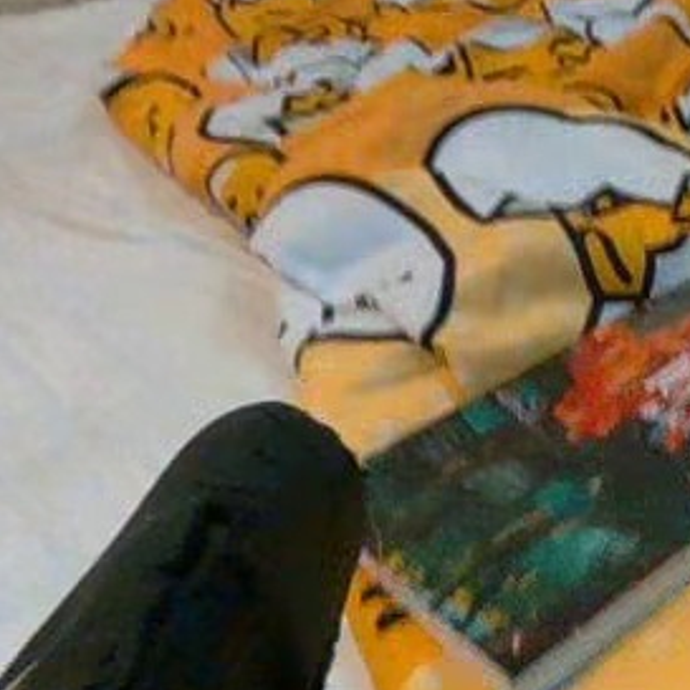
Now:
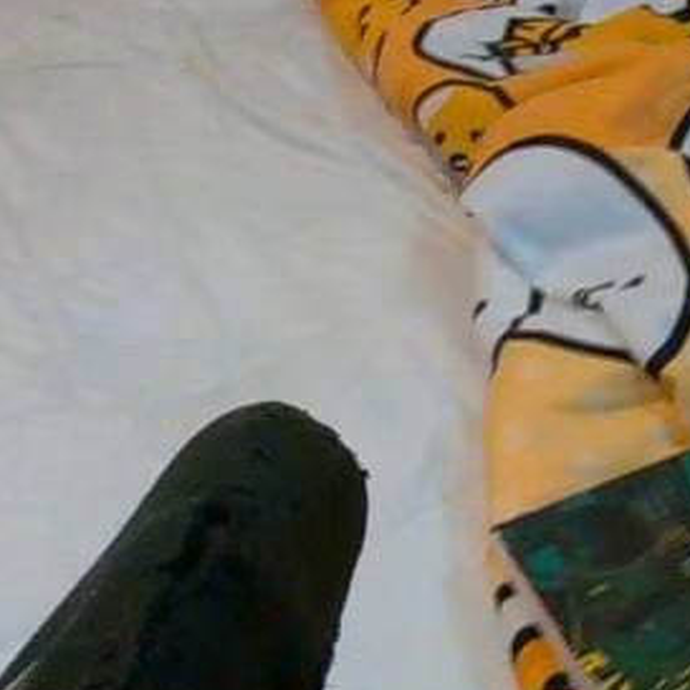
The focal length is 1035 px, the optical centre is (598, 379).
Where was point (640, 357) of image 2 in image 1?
[415, 335]
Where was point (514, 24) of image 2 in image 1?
[290, 98]
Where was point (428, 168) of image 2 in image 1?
[226, 231]
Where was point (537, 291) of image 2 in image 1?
[327, 306]
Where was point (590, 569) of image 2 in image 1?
[389, 503]
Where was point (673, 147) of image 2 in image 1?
[424, 166]
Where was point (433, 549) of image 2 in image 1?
hidden
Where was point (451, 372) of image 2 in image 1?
[267, 392]
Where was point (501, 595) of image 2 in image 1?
hidden
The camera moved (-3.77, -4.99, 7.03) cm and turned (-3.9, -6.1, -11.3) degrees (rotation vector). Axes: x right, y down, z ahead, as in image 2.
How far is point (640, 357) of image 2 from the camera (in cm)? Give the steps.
Same point in image 1: (415, 335)
Lens distortion: small
Without the rotation = (415, 335) rotated by (3.9, 6.1, 11.3) degrees = (544, 241)
Parallax in y = 241 − 357 = -116 px
Pixels from centre = 241 − 379 = -138 px
Depth = (focal length × move down − pixels from centre × move ahead) / parallax = (1035 × (-4.99) − (-138) × 7.03) / (-116) = (-5164.65 − (-970.14)) / (-116) = -4194.51 / (-116) = 36.2 cm
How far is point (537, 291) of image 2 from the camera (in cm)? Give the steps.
Same point in image 1: (327, 306)
Lens distortion: small
Without the rotation = (327, 306) rotated by (3.9, 6.1, 11.3) degrees = (466, 197)
Parallax in y = 197 − 291 = -94 px
Pixels from centre = 197 − 379 = -182 px
Depth = (focal length × move down − pixels from centre × move ahead) / parallax = (1035 × (-4.99) − (-182) × 7.03) / (-94) = (-5164.65 − (-1279.46)) / (-94) = -3885.19 / (-94) = 41.3 cm
